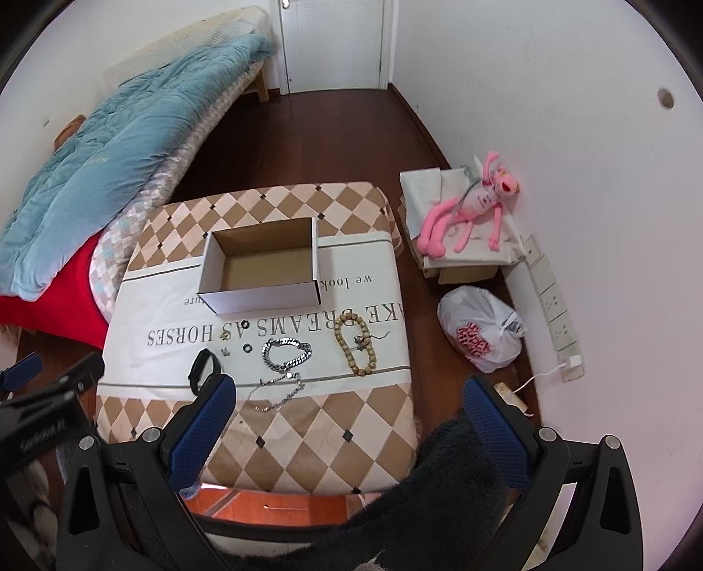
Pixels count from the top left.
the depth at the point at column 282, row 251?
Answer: Roughly 0.463 metres.
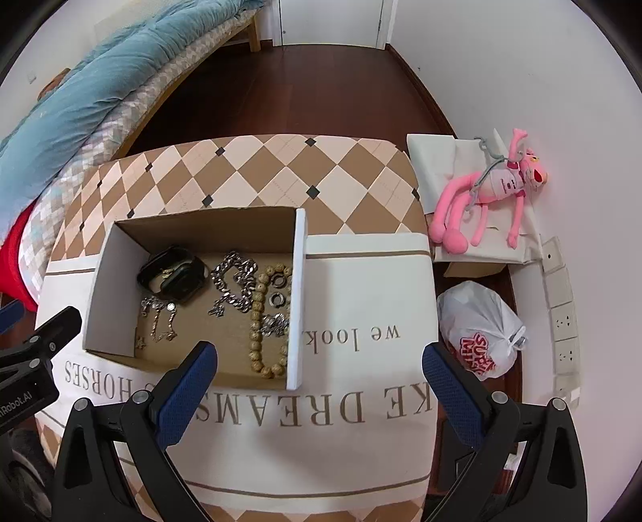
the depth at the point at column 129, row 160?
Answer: Roughly 0.288 metres.
